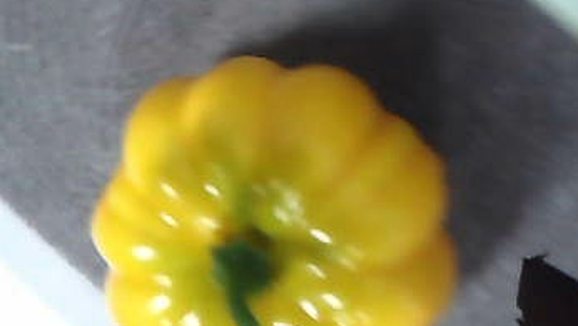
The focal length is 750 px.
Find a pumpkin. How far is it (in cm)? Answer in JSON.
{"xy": [274, 234], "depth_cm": 15.3}
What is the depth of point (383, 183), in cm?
15.0
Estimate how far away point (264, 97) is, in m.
0.155
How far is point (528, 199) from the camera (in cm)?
18.5
